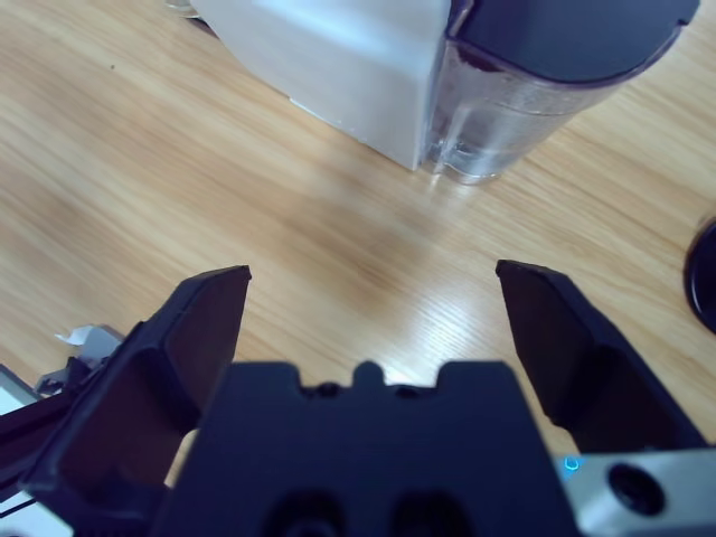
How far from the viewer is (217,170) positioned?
30.1 cm

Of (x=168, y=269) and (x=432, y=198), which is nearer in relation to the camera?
(x=432, y=198)

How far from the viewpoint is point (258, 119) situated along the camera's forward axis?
0.294 meters

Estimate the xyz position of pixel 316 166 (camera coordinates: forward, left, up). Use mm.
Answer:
(292, 45, 104)

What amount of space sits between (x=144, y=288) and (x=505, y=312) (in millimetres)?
333

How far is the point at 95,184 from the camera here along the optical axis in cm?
31.3

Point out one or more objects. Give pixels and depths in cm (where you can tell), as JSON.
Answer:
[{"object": "clear water tank", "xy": [527, 111]}, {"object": "bare wooden table", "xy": [337, 224], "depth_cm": 29.4}]

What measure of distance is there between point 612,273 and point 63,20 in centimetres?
56.0

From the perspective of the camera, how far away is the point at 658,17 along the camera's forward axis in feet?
0.352

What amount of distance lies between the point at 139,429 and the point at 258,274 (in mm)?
243

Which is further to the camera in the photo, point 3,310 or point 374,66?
point 3,310

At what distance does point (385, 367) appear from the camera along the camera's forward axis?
0.977 ft

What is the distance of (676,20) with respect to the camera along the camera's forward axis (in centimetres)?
10.7

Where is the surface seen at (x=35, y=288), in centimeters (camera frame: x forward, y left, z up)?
(32.8, 33.6, -0.4)

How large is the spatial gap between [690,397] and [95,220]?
560 mm

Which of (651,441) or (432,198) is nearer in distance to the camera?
(651,441)

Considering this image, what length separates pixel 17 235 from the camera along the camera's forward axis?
32.6cm

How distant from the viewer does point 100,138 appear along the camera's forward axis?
1.016 ft
